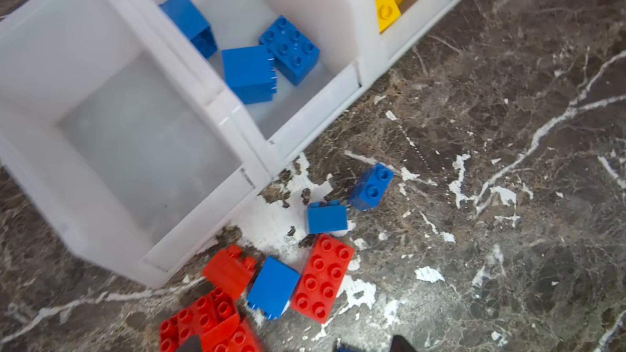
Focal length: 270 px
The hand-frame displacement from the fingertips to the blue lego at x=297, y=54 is 0 cm right, 9 cm up and 20 cm forward.
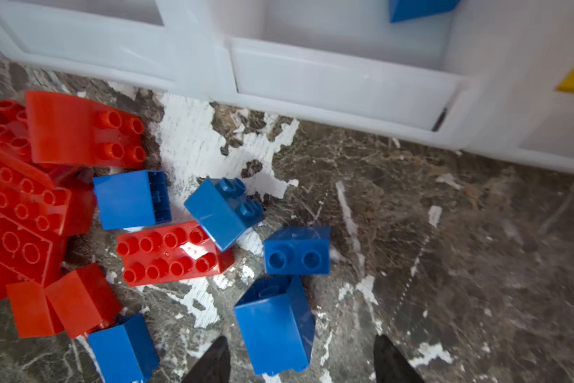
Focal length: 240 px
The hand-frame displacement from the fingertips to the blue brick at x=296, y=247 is 0 cm left, 2 cm up and 3 cm forward.
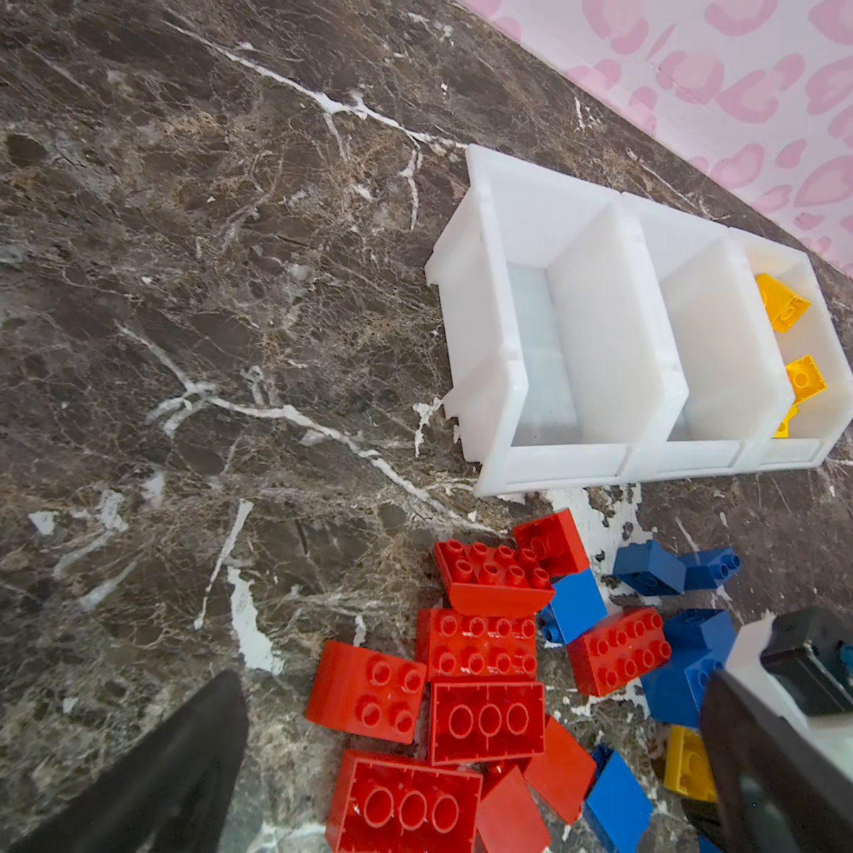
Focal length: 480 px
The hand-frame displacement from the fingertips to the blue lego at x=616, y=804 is 8 cm right, 20 cm down and 8 cm forward.
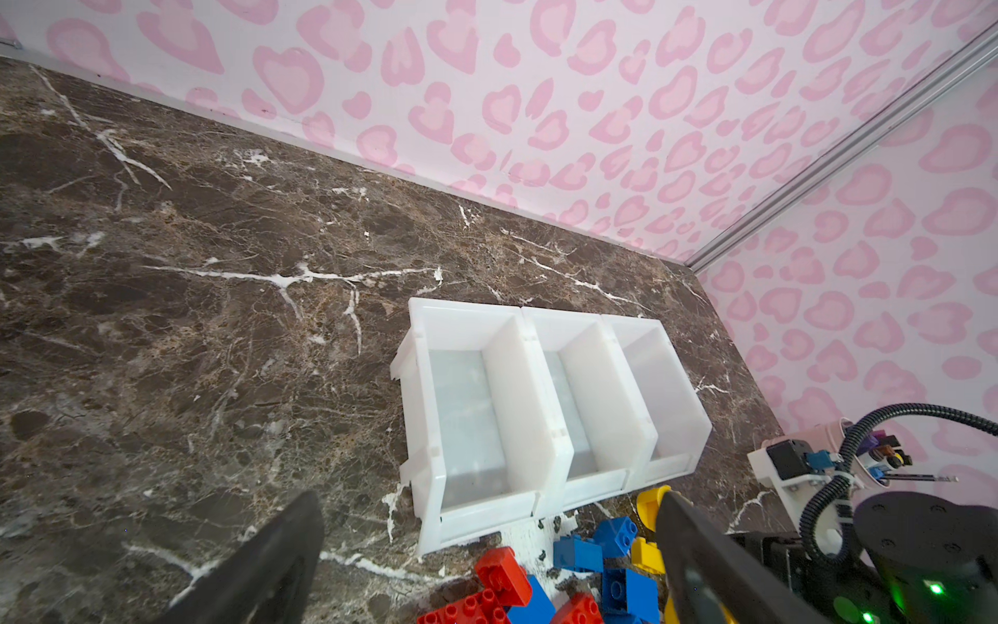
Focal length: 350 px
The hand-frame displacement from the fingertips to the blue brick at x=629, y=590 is 13 cm right, 26 cm down and 11 cm forward.
